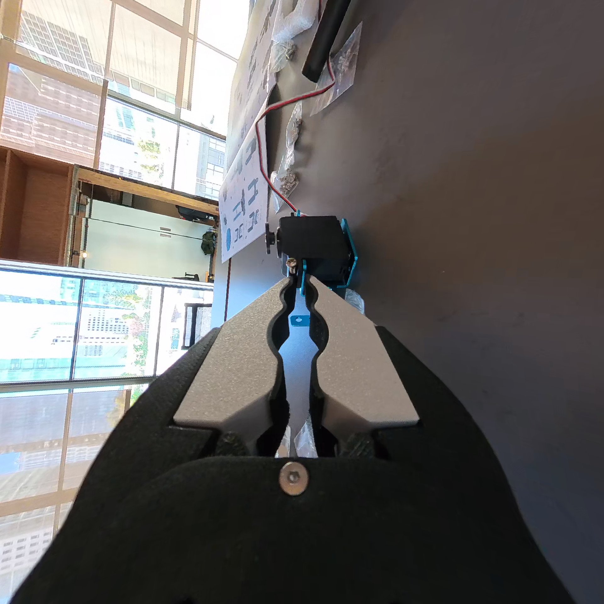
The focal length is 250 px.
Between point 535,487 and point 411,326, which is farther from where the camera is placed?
point 411,326

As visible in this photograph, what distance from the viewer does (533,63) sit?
0.093 m

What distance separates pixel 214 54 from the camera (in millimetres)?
3525

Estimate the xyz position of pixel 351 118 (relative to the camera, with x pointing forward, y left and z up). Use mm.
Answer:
(189, -37, 137)

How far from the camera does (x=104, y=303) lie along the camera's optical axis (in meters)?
2.922

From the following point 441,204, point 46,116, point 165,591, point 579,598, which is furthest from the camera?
point 46,116

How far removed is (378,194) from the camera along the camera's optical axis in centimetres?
15.8

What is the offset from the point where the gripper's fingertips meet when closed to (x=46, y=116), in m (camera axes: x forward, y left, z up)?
(2.495, 2.670, 1.920)

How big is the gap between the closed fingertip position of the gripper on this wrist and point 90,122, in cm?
408.5

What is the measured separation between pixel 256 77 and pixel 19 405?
374.9 centimetres

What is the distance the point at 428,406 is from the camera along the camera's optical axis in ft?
0.221

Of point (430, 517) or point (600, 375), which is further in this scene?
point (600, 375)

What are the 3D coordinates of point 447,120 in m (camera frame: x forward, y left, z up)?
(0.122, -0.070, 0.087)

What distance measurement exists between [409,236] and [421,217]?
1.0 centimetres

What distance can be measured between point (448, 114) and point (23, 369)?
3891 millimetres

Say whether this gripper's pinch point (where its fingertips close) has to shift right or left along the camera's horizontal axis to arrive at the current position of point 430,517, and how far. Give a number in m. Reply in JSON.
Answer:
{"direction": "right", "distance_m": 0.023}

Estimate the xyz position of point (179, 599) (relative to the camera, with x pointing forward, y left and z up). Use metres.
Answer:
(0.037, 0.018, -0.044)

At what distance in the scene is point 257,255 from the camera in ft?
1.183

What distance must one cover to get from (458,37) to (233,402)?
0.186 m

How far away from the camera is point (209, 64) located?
11.462 feet

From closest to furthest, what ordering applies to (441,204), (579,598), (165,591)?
(165,591) → (579,598) → (441,204)

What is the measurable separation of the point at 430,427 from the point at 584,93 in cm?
11.5

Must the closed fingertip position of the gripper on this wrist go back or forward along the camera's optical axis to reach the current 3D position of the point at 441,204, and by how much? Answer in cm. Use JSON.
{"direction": "back", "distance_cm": 3.2}

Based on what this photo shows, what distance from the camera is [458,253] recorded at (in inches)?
4.41

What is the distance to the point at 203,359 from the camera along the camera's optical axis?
0.083 meters

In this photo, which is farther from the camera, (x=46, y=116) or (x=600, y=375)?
(x=46, y=116)

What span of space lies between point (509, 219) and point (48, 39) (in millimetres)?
4669
